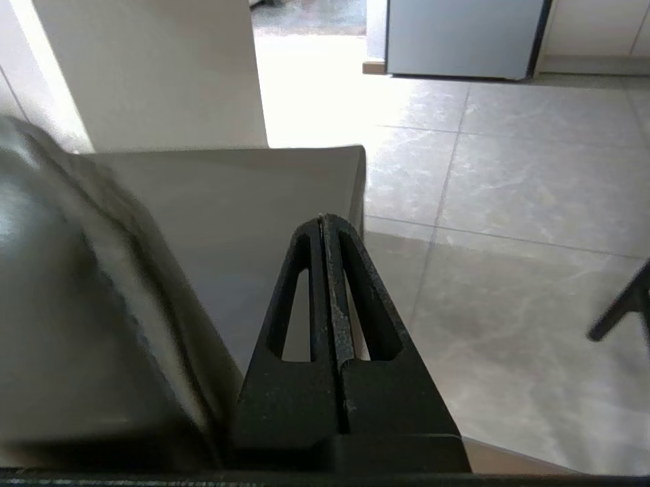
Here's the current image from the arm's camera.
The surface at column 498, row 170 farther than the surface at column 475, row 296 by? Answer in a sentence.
Relative to the surface at column 475, row 296, the surface at column 498, row 170 is further back by 41.0 cm.
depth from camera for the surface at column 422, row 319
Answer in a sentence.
The range from the camera to the surface at column 422, row 319 is 103.8 cm.
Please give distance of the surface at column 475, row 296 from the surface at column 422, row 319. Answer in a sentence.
The actual distance between the surface at column 475, row 296 and the surface at column 422, row 319 is close to 15.0 cm.
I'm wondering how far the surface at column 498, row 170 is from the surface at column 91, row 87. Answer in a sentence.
The surface at column 91, row 87 and the surface at column 498, row 170 are 125.5 cm apart.
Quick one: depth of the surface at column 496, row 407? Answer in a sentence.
Looking through the camera, the surface at column 496, row 407 is about 87.0 cm away.
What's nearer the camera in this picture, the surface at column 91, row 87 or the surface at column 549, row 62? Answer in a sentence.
In the comparison between the surface at column 91, row 87 and the surface at column 549, row 62, the closer to the camera is the surface at column 91, row 87.
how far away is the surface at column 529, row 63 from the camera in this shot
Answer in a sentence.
The camera sees the surface at column 529, row 63 at a depth of 199.3 cm.
